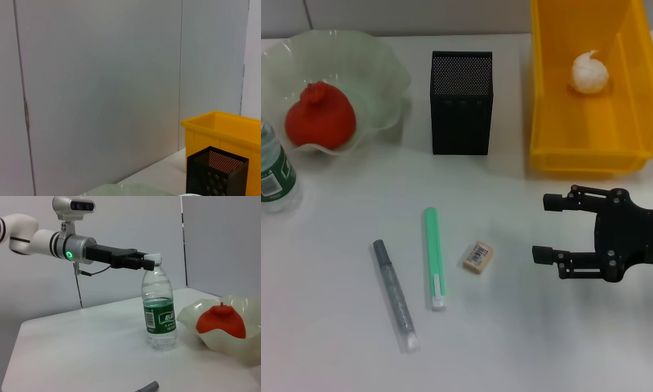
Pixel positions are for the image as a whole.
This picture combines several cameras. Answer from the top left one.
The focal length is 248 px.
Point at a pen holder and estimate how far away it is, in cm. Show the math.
Pixel: (216, 176)
Endpoints: (186, 170), (247, 172)
Span in pixels = √((247 - 186)² + (172 - 170)²) = 61 px
Physical span ≈ 9.6 cm
Distance from the camera = focal length · physical span / span in pixels = 248 · 9.6 / 61 = 39.0 cm
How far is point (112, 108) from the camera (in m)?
0.507
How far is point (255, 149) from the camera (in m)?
0.447
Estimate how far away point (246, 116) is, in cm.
95.4
